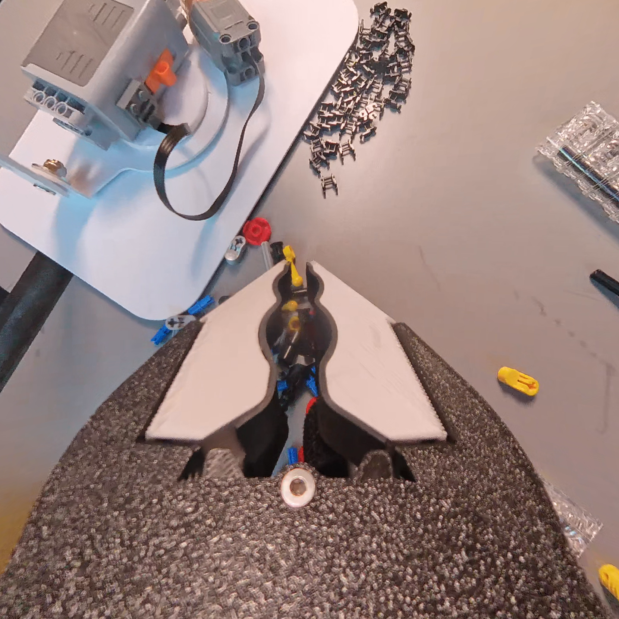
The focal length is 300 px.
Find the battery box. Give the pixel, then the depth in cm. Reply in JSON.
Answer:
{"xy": [100, 47], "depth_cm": 13.9}

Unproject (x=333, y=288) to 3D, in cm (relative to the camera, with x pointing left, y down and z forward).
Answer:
(-0.9, -0.8, 11.4)

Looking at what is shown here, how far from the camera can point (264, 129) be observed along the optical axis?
170 mm

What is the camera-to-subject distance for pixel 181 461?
0.198ft

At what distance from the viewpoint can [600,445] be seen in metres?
0.139

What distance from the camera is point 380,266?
15.9 cm

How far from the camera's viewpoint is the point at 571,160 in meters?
0.141

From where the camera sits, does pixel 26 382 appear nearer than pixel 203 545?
No

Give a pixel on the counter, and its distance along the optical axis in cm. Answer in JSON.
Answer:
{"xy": [488, 94], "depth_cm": 16.0}

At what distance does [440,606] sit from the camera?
4.2 centimetres

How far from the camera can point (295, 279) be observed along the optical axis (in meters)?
0.159

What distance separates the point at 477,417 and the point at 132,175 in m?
0.210

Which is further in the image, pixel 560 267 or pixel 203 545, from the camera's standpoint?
pixel 560 267

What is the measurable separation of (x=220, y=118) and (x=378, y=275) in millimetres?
128

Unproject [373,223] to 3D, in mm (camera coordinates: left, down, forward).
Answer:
(-35, -47, 162)

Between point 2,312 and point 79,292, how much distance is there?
0.054 meters

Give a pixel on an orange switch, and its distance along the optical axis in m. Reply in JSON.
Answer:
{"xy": [161, 75], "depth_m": 0.153}

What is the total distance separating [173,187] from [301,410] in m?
0.147

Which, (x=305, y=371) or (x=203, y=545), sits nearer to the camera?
(x=203, y=545)

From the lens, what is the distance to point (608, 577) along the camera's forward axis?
0.428ft

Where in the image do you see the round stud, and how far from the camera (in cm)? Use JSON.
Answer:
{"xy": [255, 230], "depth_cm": 16.8}
